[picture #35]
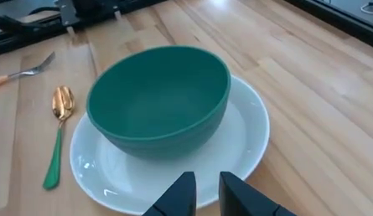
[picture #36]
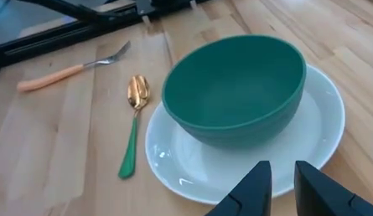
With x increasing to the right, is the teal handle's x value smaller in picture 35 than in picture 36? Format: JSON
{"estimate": "yes"}
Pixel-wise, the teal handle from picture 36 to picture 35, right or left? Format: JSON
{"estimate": "left"}
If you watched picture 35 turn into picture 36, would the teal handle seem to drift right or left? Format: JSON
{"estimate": "right"}
